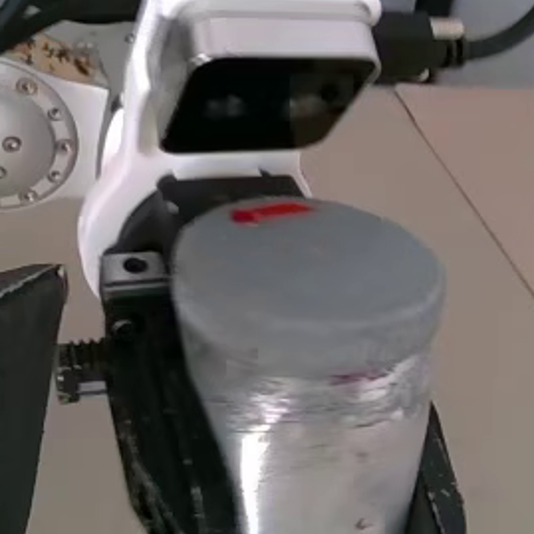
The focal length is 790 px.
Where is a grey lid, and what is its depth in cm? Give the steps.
Pixel: (310, 276)
Opposite edges: (173, 285), (443, 285)
Apparent span = 443 - 173 = 270 px
True span: about 4.1 cm
Distance from the camera = focal length * true span / apparent span = 790 * 4.1 / 270 = 12.0 cm
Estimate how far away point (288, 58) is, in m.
0.143
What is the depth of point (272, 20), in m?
0.144
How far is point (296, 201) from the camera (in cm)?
15.5
